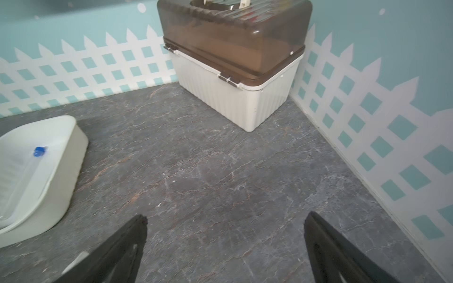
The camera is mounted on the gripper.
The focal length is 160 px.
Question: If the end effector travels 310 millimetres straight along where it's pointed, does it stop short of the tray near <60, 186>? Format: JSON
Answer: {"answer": false}

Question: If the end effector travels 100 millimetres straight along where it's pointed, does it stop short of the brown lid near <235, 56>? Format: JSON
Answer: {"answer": true}

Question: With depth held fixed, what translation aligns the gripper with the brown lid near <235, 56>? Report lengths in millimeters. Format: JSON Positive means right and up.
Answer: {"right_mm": 20, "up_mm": 81}

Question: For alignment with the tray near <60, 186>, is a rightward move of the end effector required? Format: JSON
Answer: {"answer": false}

